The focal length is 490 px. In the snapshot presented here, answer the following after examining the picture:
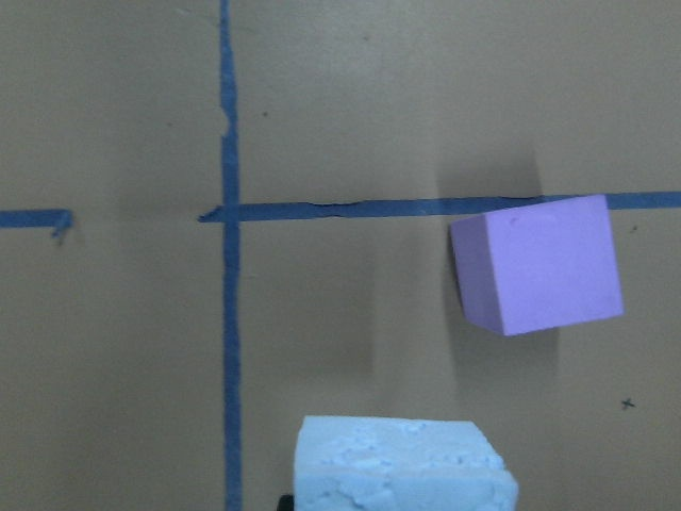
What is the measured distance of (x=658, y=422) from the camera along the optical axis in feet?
0.988

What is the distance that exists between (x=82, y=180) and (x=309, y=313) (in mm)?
148

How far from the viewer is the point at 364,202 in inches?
11.39

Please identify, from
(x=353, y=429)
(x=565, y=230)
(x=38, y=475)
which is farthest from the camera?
(x=38, y=475)

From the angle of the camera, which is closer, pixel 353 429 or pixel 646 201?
pixel 353 429

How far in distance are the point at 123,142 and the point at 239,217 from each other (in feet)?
0.255

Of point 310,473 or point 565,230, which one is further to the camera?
point 565,230

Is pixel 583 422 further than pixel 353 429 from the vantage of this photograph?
Yes

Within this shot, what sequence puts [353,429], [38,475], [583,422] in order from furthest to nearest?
[583,422]
[38,475]
[353,429]

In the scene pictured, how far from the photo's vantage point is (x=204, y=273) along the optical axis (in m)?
0.282

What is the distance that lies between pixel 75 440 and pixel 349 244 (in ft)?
0.623

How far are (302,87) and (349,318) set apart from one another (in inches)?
5.42

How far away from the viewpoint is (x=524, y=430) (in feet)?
0.966

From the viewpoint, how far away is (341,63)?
0.949 ft

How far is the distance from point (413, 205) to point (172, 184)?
0.458ft

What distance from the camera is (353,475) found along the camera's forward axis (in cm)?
12.6

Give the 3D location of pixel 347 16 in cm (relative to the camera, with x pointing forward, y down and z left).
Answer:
(29.0, -14.0, -0.3)

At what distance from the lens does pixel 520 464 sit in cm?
29.5

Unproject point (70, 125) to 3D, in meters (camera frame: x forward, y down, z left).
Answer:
(0.277, -0.073, 0.153)

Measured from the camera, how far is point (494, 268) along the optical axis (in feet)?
0.766

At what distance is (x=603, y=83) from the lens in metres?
0.301

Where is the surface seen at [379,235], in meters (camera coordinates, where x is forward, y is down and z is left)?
(0.290, -0.011, -0.022)

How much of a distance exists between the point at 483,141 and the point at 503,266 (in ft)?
0.316
